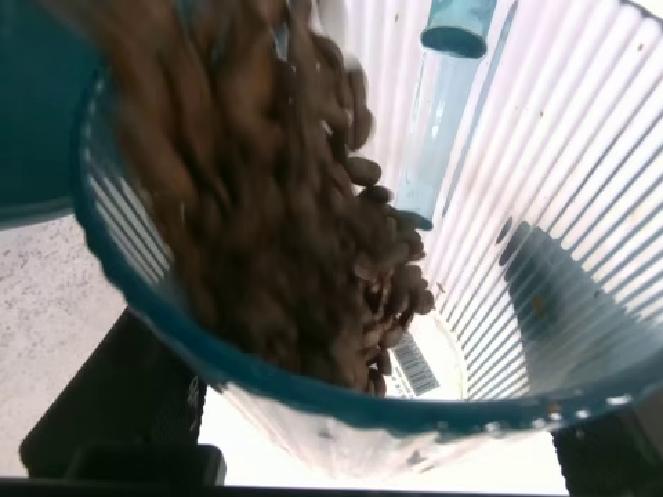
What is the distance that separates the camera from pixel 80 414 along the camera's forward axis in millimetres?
69

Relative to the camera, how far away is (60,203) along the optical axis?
91 mm

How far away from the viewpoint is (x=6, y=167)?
0.09m

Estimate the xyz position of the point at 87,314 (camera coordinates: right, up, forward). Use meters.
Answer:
(-0.183, -0.049, 0.334)

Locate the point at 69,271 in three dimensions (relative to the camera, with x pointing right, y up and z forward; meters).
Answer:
(-0.162, -0.014, 0.275)

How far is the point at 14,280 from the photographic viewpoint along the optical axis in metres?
0.23

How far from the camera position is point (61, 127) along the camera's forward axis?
99 millimetres

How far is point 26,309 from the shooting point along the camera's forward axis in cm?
25.7

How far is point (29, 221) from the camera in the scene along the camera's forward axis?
0.280 feet

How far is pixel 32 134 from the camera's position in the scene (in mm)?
94

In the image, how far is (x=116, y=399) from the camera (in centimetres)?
7.2
